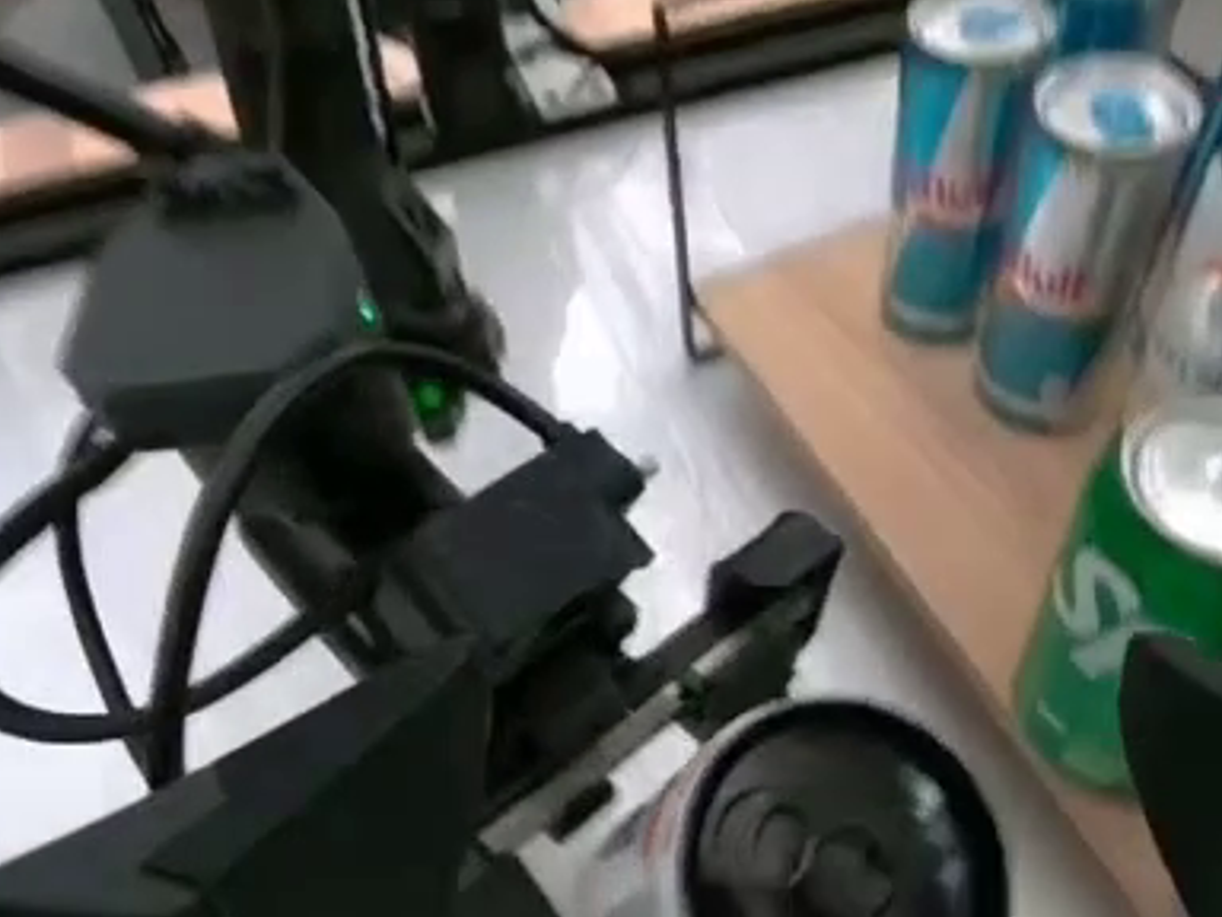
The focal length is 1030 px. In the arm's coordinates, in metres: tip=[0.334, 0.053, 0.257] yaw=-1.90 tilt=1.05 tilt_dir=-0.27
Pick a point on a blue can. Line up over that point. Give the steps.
Blue can: at (978, 39)
Going straight down, the gripper lands at: (818, 913)
Error right in the picture ≈ 0.075 m
Error up in the picture ≈ 0.311 m
Picture right, in the arm's axes = (cos(yaw), sin(yaw)) = (cos(-1.90), sin(-1.90)) = (-0.323, -0.946)
Picture up, in the arm's axes = (-sin(yaw), cos(yaw)) = (0.946, -0.323)
Move = error right · picture right + error up · picture up = 0.075 · (-0.323, -0.946) + 0.311 · (0.946, -0.323) = (0.270, -0.171) m
Target = tip + move = (0.334, 0.053) + (0.270, -0.171) = (0.604, -0.118) m
Distance to move = √(0.270² + (-0.171)²) = 0.320 m
Lined up before moving (within 0.02 m)? 0.320 ≥ 0.02, so no
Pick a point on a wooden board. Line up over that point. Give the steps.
Wooden board: at (956, 488)
Going straight down, the gripper lands at: (818, 913)
Error right in the picture ≈ 0.064 m
Error up in the picture ≈ 0.216 m
Picture right, in the arm's axes = (cos(yaw), sin(yaw)) = (cos(-1.90), sin(-1.90)) = (-0.323, -0.946)
Picture up, in the arm's axes = (-sin(yaw), cos(yaw)) = (0.946, -0.323)
Move = error right · picture right + error up · picture up = 0.064 · (-0.323, -0.946) + 0.216 · (0.946, -0.323) = (0.184, -0.130) m
Target = tip + move = (0.334, 0.053) + (0.184, -0.130) = (0.518, -0.077) m
Distance to move = √(0.184² + (-0.130)²) = 0.225 m
Lined up before moving (within 0.02 m)? 0.225 ≥ 0.02, so no
